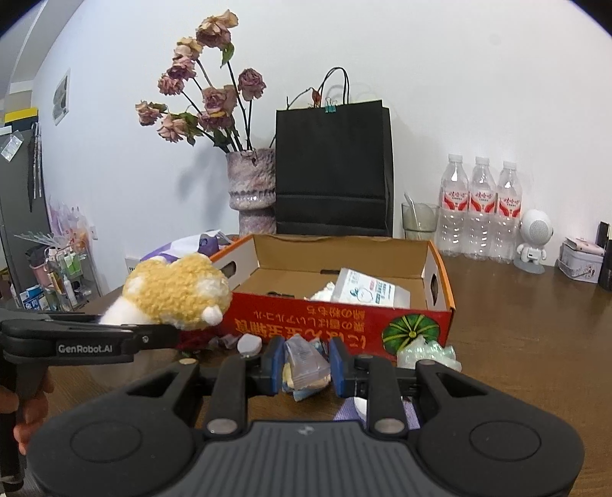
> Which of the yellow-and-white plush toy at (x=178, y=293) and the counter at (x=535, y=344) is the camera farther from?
counter
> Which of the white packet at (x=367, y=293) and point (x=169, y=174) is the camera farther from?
point (x=169, y=174)
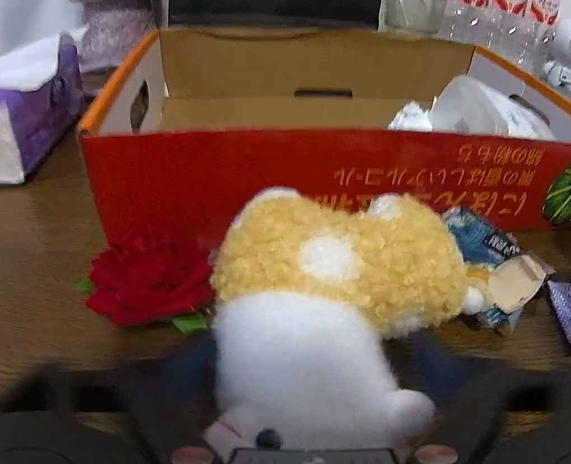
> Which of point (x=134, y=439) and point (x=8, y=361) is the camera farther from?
point (x=8, y=361)
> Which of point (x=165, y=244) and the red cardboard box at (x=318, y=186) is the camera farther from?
red cardboard box at (x=318, y=186)
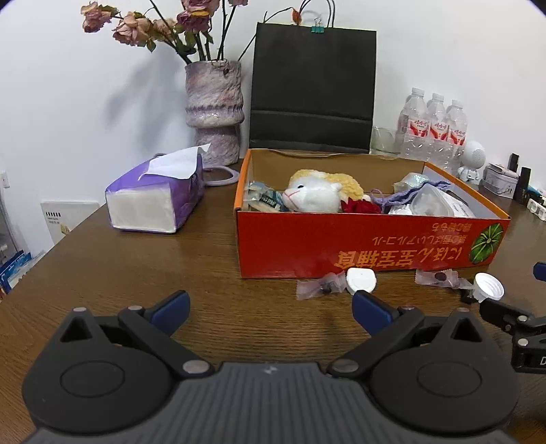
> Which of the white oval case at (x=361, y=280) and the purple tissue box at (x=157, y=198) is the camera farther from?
purple tissue box
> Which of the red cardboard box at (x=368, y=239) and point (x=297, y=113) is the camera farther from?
point (x=297, y=113)
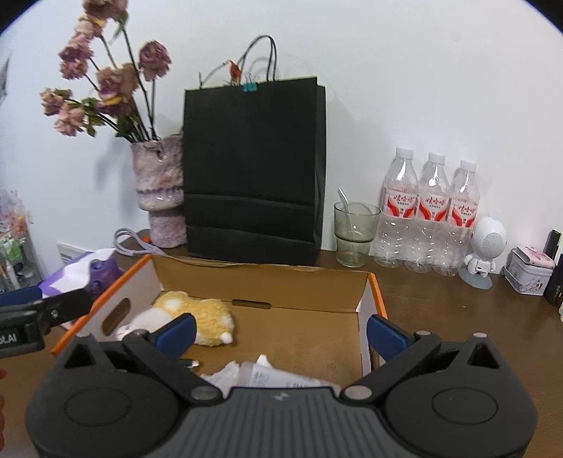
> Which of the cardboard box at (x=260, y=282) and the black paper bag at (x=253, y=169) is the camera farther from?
black paper bag
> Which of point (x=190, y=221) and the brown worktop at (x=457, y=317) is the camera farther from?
point (x=190, y=221)
